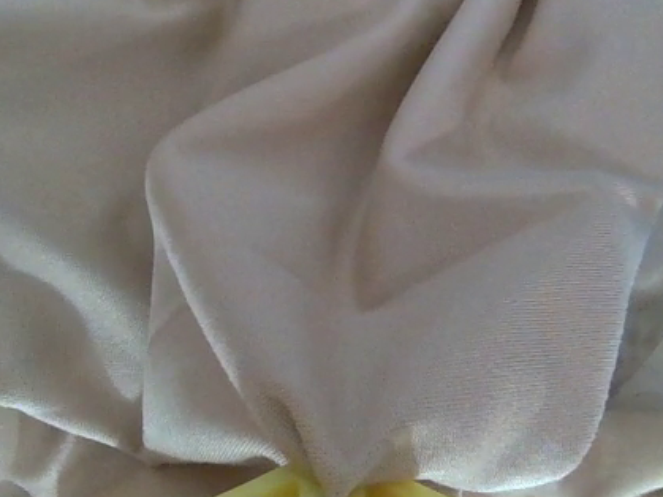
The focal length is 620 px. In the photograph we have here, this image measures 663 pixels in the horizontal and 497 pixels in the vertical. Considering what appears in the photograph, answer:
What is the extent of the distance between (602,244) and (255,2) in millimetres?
96

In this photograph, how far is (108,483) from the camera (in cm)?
13.4

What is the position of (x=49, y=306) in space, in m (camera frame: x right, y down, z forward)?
(-0.060, 0.012, 0.131)

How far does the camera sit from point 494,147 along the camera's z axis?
0.447ft

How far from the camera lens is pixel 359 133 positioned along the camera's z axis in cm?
13.8

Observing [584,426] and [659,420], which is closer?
[584,426]

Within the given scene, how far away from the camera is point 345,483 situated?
7.8cm

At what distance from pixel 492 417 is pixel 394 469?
17 mm

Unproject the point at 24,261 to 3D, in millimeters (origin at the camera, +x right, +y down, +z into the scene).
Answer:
(-65, 3, 130)

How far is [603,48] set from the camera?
0.465 ft

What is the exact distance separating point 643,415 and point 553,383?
0.069 metres

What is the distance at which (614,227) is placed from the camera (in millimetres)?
101

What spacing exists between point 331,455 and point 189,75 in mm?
99

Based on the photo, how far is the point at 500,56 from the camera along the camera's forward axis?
0.492 ft

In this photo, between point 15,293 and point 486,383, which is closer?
point 486,383

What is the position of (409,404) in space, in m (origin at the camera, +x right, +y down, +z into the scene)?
(0.011, 0.022, 0.087)

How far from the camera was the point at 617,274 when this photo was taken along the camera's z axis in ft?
0.330

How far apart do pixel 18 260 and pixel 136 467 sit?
5.2 centimetres

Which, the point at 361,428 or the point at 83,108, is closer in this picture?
the point at 361,428

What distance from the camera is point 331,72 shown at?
13.5cm

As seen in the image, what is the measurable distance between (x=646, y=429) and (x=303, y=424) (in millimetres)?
100
